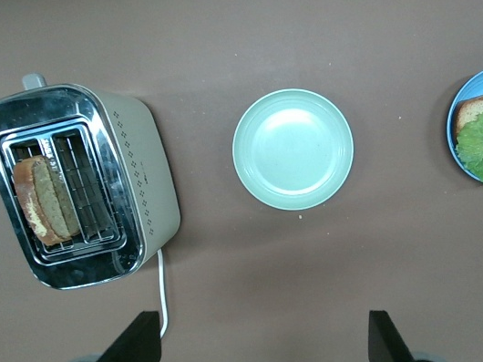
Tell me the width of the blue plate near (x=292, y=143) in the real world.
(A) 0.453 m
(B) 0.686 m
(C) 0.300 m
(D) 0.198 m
(D)
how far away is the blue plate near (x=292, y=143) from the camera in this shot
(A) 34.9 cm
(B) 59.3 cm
(B)
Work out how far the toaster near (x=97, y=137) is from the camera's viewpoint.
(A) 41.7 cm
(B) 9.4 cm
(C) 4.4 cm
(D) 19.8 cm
(A)
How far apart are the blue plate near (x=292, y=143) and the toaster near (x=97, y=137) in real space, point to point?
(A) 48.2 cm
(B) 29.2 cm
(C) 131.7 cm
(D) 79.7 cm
(B)
